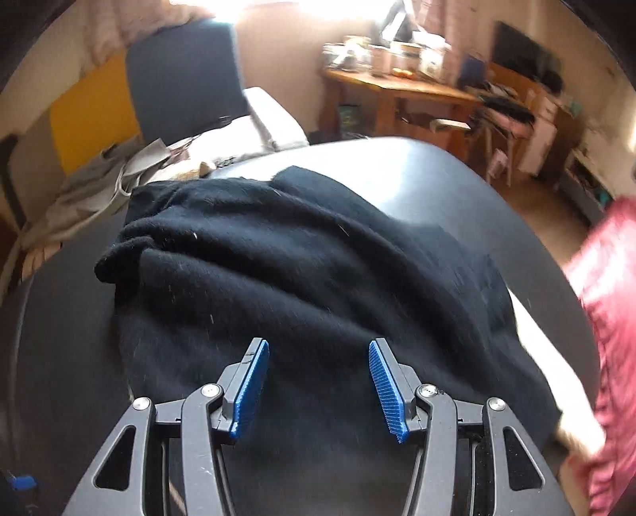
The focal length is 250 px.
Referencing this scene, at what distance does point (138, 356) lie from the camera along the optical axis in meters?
0.144

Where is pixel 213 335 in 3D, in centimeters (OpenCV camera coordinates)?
(-6.5, 3.6, 14.2)

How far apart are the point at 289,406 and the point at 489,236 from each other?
296 mm

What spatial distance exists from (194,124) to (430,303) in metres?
0.843

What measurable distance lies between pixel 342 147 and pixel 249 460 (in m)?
0.427

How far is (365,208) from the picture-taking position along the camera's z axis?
169 millimetres

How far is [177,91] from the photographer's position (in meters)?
0.518

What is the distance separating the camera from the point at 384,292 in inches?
5.77

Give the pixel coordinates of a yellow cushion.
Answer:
(92, 115)

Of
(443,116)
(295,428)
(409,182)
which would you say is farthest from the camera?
(443,116)

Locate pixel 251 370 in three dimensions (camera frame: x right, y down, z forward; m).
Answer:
(-0.026, 0.037, 0.091)

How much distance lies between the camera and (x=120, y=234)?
181mm

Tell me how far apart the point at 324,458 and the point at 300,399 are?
0.037 m

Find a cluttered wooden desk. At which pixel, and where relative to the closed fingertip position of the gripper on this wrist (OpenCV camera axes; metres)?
[398, 87], offset (0.256, -0.637, 0.435)

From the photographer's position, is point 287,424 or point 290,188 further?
point 290,188

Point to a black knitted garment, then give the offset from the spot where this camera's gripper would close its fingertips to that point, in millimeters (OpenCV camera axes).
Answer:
(298, 278), offset (-11, -37, 14)

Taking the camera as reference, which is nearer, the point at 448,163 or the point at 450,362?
the point at 450,362

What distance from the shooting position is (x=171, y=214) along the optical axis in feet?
0.595

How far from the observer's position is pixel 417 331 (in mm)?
136

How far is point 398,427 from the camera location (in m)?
0.067
